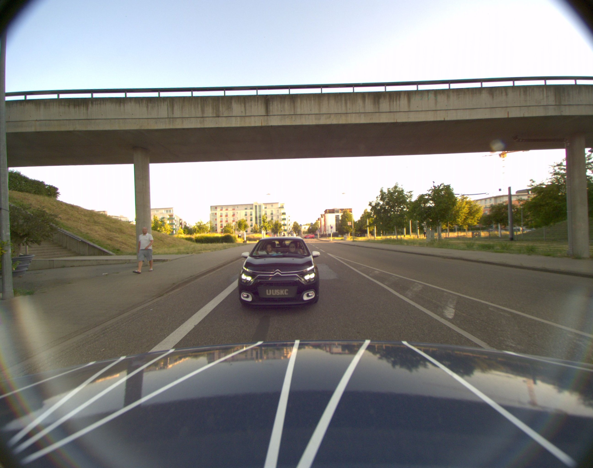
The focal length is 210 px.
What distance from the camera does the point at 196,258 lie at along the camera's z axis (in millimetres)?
13539

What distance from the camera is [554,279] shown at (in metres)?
7.02

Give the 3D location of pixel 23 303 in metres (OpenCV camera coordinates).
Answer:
(-6.62, 1.62, 5.03)

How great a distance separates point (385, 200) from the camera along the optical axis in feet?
93.6

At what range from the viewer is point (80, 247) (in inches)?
566

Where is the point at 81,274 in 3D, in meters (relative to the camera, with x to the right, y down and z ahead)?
(-9.44, 1.66, 9.09)

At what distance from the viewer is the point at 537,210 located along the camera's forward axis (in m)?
22.8

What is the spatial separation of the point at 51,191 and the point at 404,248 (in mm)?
34026

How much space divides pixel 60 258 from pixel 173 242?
13418 mm

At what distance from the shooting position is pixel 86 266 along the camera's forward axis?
11.3m

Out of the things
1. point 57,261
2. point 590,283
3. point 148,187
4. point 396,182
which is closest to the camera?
point 590,283

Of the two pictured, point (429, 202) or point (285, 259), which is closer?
point (285, 259)

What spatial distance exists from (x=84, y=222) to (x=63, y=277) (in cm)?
1383

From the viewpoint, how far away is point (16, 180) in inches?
684

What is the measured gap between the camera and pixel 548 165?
74.1 feet

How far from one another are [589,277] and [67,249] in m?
26.5

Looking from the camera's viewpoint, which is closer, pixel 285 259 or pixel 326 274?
pixel 285 259

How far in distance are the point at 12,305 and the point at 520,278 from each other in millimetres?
14618

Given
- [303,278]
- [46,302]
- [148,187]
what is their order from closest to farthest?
[303,278], [46,302], [148,187]

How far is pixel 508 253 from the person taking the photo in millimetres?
12283

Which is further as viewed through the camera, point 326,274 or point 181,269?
point 181,269

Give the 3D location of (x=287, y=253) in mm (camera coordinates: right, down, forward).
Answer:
(-273, 477, 5821)

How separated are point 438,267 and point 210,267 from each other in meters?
10.7
